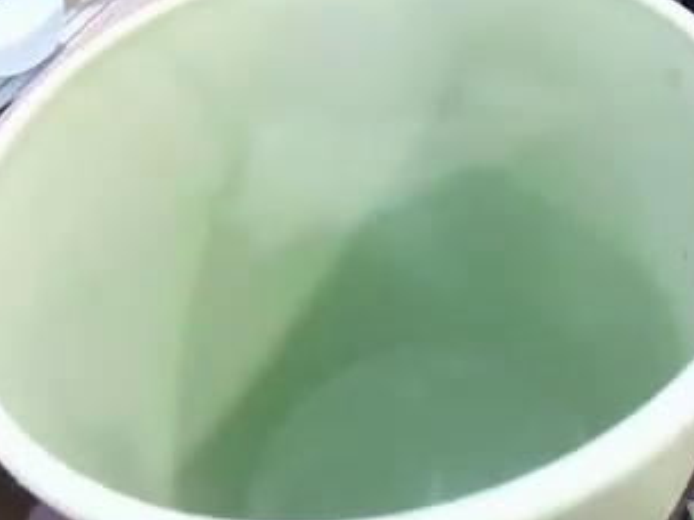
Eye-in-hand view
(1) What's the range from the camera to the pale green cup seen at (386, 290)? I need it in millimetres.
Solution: 147
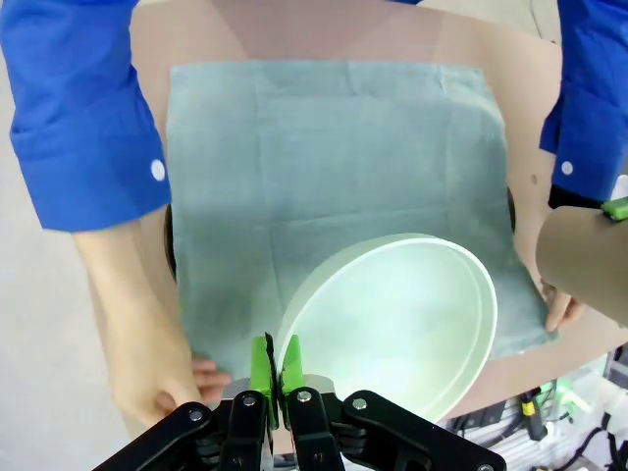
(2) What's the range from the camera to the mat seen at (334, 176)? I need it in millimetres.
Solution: 394
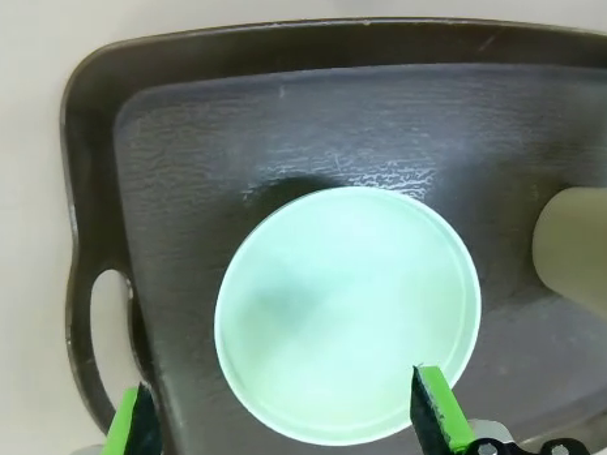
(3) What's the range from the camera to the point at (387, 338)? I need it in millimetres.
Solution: 232
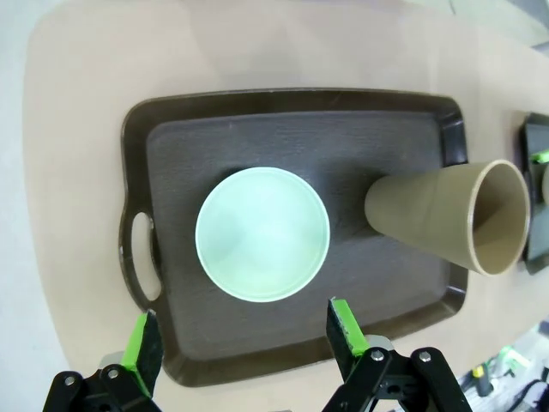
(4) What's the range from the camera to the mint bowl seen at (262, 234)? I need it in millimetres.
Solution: 303
